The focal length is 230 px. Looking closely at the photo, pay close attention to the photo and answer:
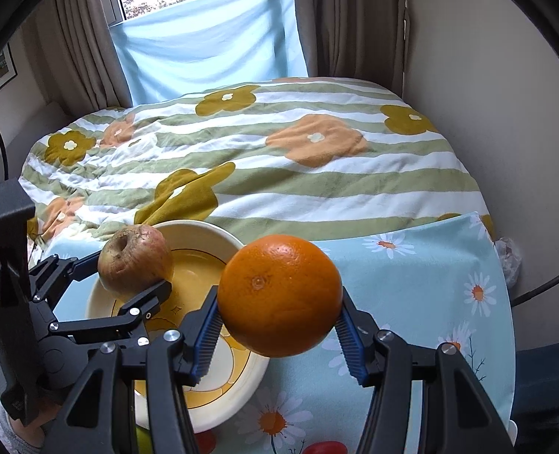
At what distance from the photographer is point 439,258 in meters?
0.203

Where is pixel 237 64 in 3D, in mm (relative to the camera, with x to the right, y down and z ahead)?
(-242, -954, 1066)

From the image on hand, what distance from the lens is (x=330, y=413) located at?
13.5 centimetres

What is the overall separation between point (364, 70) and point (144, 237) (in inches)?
51.37

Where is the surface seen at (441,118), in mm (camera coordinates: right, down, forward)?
(703, -477, 716)

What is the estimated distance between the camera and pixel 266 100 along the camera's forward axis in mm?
775

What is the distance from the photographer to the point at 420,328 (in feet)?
0.542

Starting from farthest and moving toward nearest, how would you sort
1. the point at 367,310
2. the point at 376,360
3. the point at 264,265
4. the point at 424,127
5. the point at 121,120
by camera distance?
the point at 121,120, the point at 424,127, the point at 367,310, the point at 264,265, the point at 376,360

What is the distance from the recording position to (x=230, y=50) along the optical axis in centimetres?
99.2

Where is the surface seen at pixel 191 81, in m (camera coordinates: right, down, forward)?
(-0.531, -0.896, 1.109)

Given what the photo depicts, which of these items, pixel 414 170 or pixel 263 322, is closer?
pixel 263 322

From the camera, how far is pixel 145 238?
0.168 metres

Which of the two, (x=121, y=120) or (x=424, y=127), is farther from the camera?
(x=121, y=120)

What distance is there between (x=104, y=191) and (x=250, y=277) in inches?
32.81

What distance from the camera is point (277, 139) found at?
2.090ft

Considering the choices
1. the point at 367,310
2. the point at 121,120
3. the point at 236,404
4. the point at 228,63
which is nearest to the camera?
the point at 236,404

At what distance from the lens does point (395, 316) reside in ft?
0.577

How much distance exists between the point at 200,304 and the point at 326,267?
0.483 ft

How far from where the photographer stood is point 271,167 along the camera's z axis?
0.538 metres

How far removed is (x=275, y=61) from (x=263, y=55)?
7.8 centimetres

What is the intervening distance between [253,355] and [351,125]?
0.700m

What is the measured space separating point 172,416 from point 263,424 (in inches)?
5.88

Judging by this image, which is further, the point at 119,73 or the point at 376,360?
the point at 119,73
